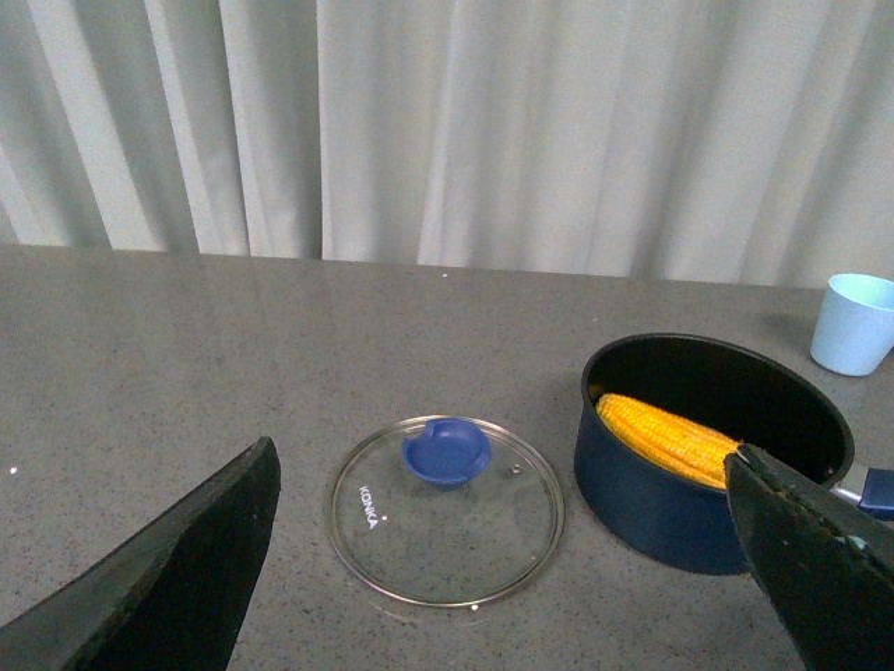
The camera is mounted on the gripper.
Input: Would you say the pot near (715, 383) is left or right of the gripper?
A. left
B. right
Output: B.
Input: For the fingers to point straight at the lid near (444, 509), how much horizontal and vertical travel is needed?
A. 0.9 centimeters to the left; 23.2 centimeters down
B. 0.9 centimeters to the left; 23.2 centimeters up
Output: A.
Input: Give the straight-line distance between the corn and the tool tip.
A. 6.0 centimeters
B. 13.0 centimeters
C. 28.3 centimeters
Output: C.
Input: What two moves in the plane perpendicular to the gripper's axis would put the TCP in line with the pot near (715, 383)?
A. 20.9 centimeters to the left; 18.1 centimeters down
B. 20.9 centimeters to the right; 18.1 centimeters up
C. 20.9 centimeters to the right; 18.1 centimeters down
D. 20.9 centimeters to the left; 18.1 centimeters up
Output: C.
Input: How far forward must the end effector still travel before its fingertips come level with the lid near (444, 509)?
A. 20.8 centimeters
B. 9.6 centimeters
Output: A.
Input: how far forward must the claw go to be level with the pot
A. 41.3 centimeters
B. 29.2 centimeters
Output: B.
